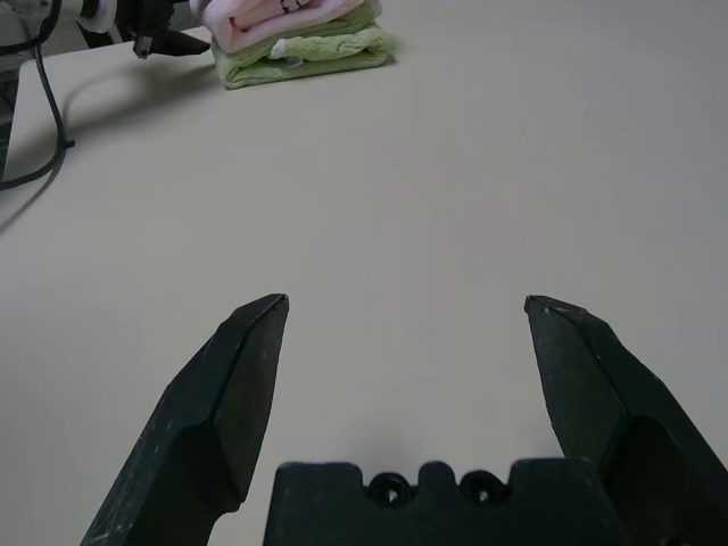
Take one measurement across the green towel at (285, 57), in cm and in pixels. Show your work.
Real size ~ 18.1 cm
Edge pixels: (220, 76), (381, 30)
Size in pixels = sqrt((381 - 220)**2 + (76 - 30)**2) = 167 px
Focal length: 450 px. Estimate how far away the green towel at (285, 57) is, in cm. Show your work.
Distance = focal length * real size / size in pixels = 450 * 18.1 / 167 = 48.8 cm
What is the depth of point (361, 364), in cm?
20.7
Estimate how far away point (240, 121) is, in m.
0.403
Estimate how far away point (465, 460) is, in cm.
17.3
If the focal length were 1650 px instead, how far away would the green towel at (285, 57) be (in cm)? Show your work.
Distance = focal length * real size / size in pixels = 1650 * 18.1 / 167 = 178.8 cm
